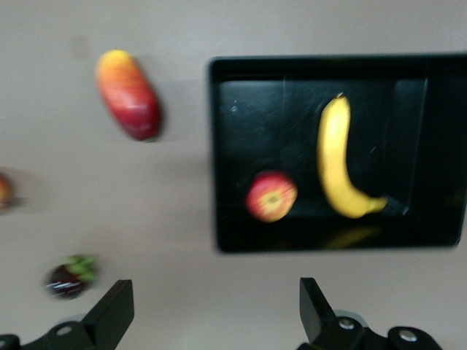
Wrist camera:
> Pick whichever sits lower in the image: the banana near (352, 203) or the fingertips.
The fingertips
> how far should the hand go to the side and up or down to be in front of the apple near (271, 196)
Right by 59mm, then up by 18mm
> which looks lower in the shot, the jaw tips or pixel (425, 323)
Pixel (425, 323)
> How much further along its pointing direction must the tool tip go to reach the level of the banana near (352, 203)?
255mm
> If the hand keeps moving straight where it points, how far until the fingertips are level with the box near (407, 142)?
271mm
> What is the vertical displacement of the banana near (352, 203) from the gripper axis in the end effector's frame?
Up by 2mm
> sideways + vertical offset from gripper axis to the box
Right by 270mm, then up by 93mm
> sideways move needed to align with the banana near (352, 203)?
Right by 183mm
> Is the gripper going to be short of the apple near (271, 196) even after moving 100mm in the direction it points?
Yes
